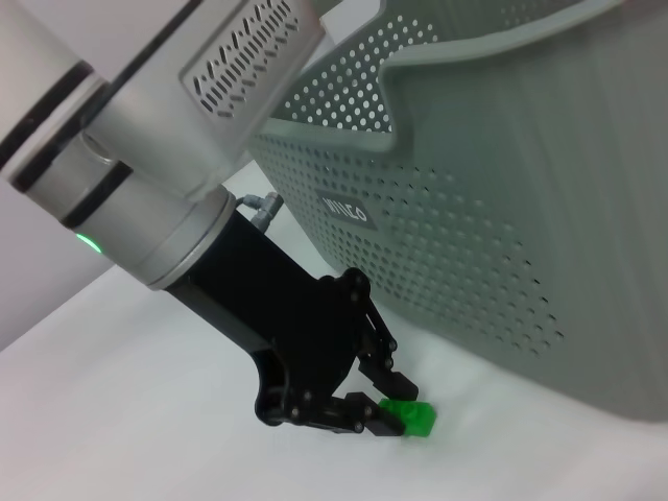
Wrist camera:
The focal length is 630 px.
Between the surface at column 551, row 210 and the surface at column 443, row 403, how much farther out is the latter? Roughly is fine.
~13cm
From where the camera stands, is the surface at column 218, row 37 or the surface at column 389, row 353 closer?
the surface at column 218, row 37
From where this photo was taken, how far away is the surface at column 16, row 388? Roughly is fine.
~63cm
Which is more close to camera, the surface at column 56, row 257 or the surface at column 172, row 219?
the surface at column 172, row 219
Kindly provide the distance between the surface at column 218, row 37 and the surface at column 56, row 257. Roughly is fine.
~62cm
